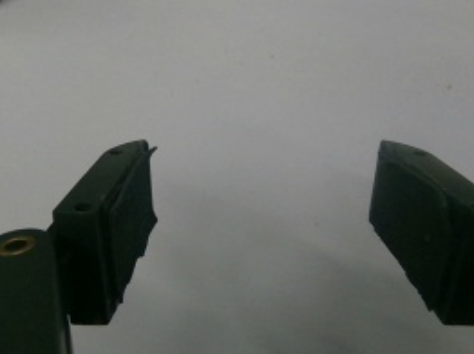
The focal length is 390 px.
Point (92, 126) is 0.000 m above the work surface.
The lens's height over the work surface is 0.116 m.
